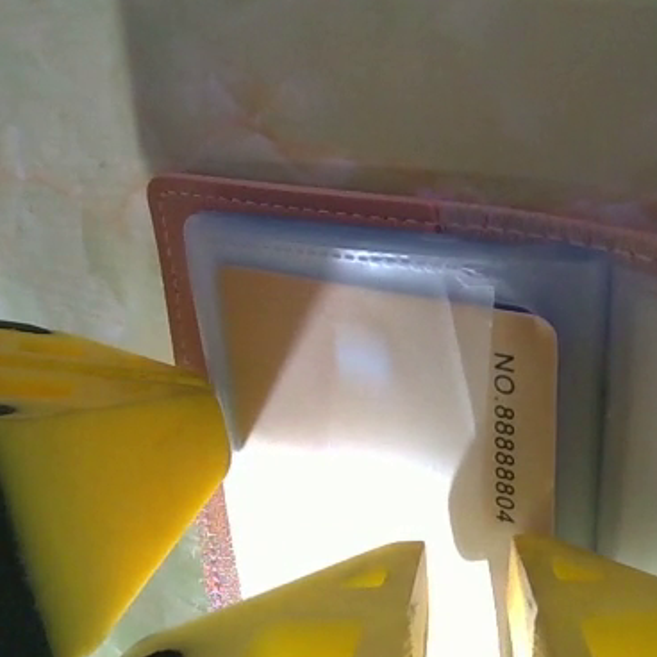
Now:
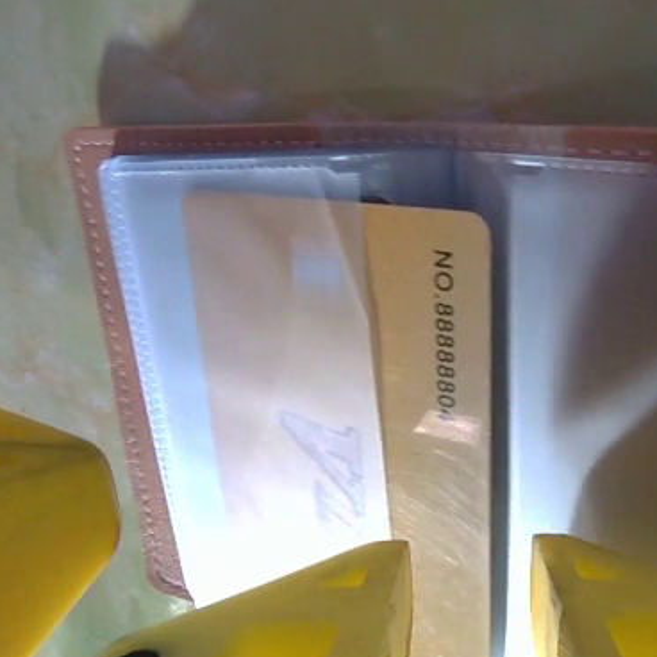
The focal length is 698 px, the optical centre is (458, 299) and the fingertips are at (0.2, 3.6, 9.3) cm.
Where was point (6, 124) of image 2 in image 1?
[72, 169]
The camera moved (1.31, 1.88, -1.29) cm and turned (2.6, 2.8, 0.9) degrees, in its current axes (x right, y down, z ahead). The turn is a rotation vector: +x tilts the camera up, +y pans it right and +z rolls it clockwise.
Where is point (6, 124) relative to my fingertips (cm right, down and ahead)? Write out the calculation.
Match in image 1: (72, 169)
Lens distortion: small
Corrected for the turn = (72, 169) rotated by (-2.6, -2.8, -0.9) degrees = (27, 205)
Shift in y = 205 − 124 = 81 px
Pixels from centre = 205 − 299 = -94 px
Depth = (focal length × move down − pixels from centre × move ahead) / shift = (698 × 1.88 − (-94) × (-1.29)) / 81 = (1312.24 − 121.26) / 81 = 1190.98 / 81 = 14.7 cm
Right of the camera ≈ -9.7 cm
Down from the camera ≈ -3.7 cm
From the fingertips = (right, down, depth) − fingertips = (-9.7, -3.7, 14.7) − (0.2, 3.6, 9.3) = (-9.9, -7.3, 5.4) cm
Is that point where the fingertips would close? no
